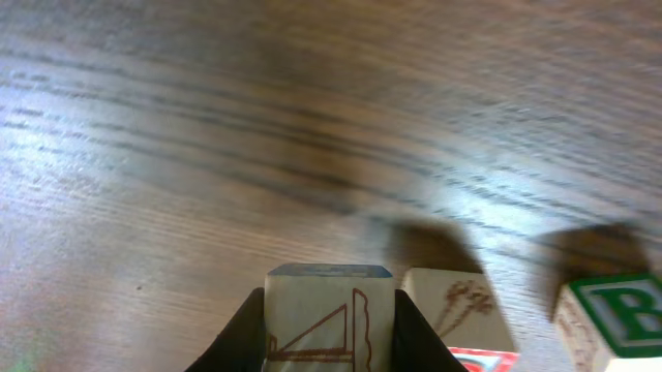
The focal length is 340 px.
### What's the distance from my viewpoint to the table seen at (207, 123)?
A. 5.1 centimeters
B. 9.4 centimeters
B

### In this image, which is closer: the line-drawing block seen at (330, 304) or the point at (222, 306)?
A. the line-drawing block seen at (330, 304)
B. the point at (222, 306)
A

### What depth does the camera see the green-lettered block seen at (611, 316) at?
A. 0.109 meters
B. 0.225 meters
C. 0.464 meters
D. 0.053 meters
A

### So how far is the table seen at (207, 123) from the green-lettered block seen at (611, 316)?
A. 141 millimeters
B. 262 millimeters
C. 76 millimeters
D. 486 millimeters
A

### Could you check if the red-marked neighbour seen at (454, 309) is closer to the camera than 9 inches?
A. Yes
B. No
A

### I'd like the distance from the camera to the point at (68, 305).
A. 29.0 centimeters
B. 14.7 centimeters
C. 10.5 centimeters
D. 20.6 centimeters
B

